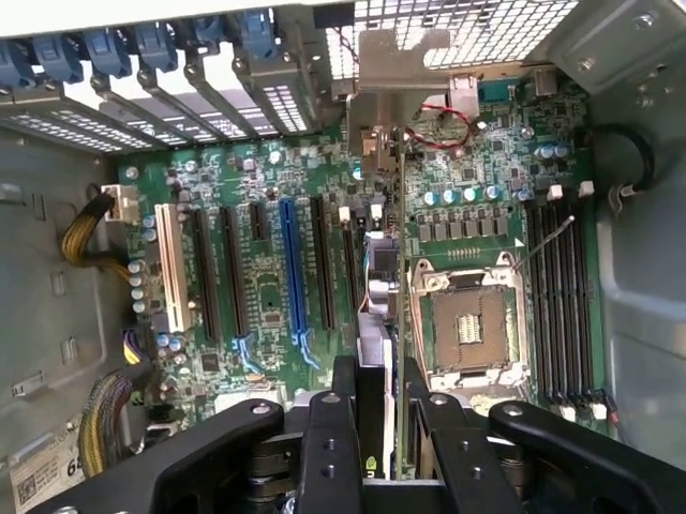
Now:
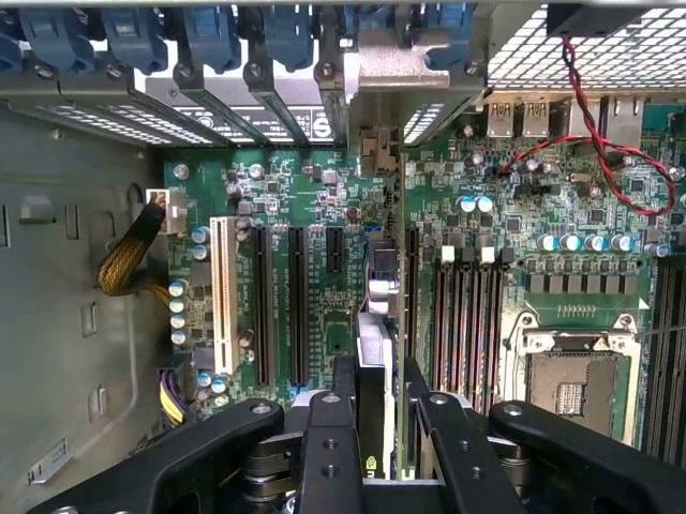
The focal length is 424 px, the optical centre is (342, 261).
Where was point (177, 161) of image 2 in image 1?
[128, 164]
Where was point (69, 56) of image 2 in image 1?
[15, 76]
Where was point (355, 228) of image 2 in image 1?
[274, 204]
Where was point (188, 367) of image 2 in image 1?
[149, 332]
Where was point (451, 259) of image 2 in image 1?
[348, 218]
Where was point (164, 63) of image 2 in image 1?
[80, 75]
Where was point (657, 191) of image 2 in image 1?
[515, 148]
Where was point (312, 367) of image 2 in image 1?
[252, 323]
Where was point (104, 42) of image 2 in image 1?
[40, 66]
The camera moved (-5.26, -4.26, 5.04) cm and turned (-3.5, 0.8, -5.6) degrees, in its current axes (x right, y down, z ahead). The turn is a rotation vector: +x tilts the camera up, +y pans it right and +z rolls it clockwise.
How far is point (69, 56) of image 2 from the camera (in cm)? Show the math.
Match in image 1: (15, 76)
Lens distortion: small
With the camera's turn undone = (15, 76) rotated by (3.5, -0.8, 5.6) degrees = (17, 9)
Disparity in x = 17 - 69 = -52 px
Pixels from centre = 17 - 342 = -325 px
Depth = (focal length * move right - pixels from centre * move ahead) / disparity = (424 * (-5.26) - (-325) * 5.04) / (-52) = (-2230.24 - (-1638)) / (-52) = -592.24 / (-52) = 11.4 cm
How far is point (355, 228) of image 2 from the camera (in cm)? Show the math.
Match in image 1: (274, 204)
Lens distortion: small
With the camera's turn undone = (274, 204) rotated by (3.5, -0.8, 5.6) degrees = (274, 170)
Disparity in x = 274 - 355 = -81 px
Pixels from centre = 274 - 342 = -68 px
Depth = (focal length * move right - pixels from centre * move ahead) / disparity = (424 * (-5.26) - (-68) * 5.04) / (-81) = (-2230.24 - (-342.72)) / (-81) = -1887.52 / (-81) = 23.3 cm
